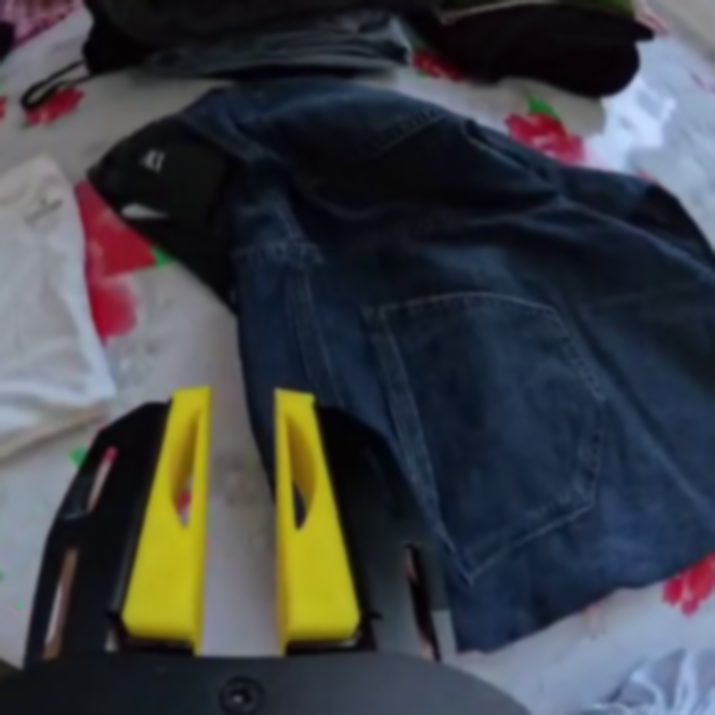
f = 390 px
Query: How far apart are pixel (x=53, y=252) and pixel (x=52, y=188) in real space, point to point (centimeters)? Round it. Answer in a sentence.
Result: The Euclidean distance from pixel (x=53, y=252) to pixel (x=52, y=188) measures 8 cm.
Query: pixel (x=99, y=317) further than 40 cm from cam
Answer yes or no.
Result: no
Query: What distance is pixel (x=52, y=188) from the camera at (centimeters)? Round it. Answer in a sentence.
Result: Seen from the camera, pixel (x=52, y=188) lies at a depth of 27 cm.
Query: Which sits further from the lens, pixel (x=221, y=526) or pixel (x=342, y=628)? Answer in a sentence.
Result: Between pixel (x=342, y=628) and pixel (x=221, y=526), the greater distance from the camera belongs to pixel (x=221, y=526).
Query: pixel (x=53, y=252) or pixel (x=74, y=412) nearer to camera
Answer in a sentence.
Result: Between pixel (x=53, y=252) and pixel (x=74, y=412), the one more in the foreground is pixel (x=74, y=412).
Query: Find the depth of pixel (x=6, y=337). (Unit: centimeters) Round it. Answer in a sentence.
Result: In camera coordinates, pixel (x=6, y=337) has a depth of 22 cm.
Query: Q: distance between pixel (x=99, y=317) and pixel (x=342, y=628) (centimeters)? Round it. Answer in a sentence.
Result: The Euclidean distance from pixel (x=99, y=317) to pixel (x=342, y=628) measures 29 cm.
